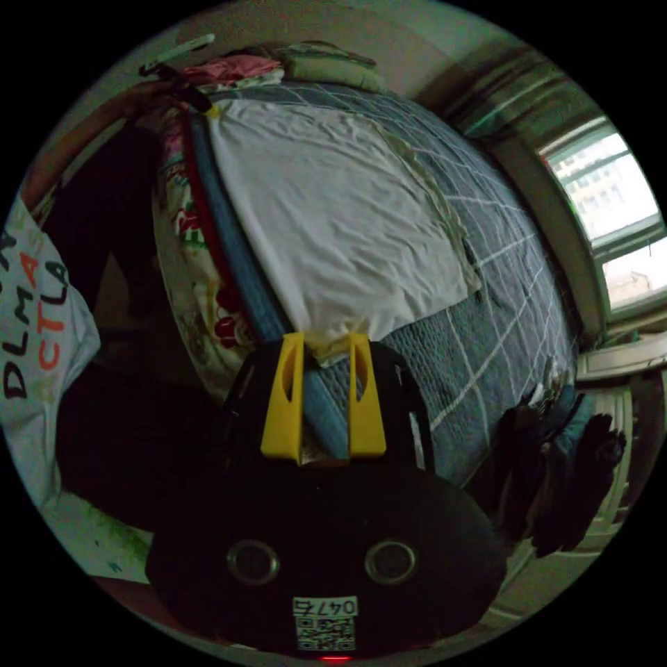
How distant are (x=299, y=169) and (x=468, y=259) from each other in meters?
0.34

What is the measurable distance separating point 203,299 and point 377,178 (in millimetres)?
329

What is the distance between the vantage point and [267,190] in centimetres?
18.9

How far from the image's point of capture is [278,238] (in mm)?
187

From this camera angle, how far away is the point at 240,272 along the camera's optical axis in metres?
0.17

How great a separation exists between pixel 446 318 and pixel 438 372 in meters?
0.09

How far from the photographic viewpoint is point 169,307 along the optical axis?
0.18m

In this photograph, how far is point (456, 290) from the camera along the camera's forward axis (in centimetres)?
29.2

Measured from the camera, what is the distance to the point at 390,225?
248 mm

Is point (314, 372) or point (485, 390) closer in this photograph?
point (314, 372)

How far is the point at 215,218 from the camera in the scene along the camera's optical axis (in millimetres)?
168

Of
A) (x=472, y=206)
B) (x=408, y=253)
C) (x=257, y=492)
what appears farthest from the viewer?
(x=472, y=206)

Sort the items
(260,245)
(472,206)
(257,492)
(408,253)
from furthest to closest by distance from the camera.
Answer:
(472,206) → (408,253) → (260,245) → (257,492)

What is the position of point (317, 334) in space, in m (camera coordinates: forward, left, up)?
(0.198, 0.017, 0.004)

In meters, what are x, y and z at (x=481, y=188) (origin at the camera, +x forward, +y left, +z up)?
(0.481, -0.557, 0.565)

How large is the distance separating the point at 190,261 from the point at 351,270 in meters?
0.18

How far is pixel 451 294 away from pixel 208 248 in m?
0.35

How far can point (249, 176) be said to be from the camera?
0.18 meters

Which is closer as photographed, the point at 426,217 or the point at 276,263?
the point at 276,263

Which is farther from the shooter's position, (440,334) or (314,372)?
(440,334)

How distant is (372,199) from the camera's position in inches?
9.74

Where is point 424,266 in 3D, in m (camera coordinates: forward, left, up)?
(0.263, -0.133, 0.106)

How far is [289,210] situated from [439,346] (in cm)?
27.1
